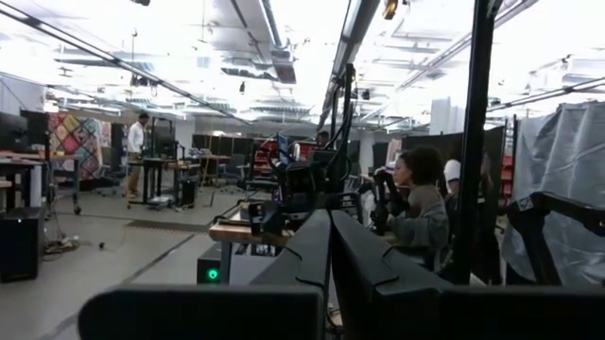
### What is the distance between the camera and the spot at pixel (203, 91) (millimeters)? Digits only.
5847

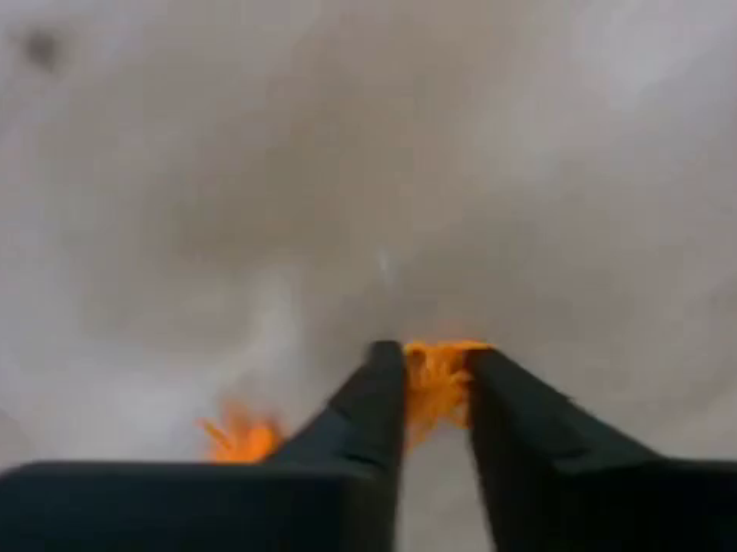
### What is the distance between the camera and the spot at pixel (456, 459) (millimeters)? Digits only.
111

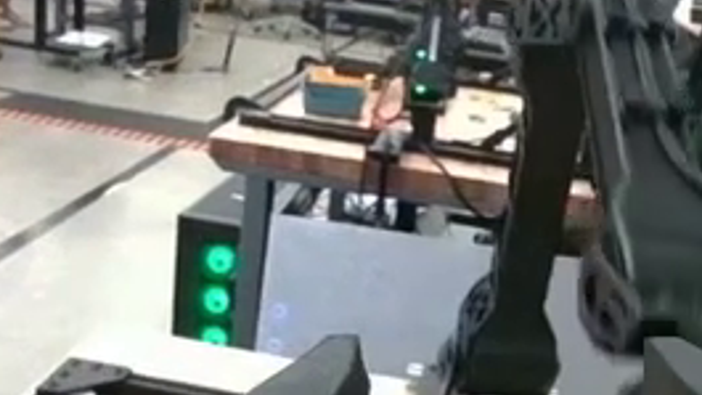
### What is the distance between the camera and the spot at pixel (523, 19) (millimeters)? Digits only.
556

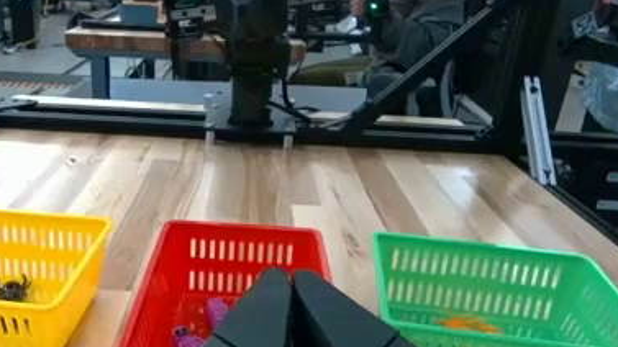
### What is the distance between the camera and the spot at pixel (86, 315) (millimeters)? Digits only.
354

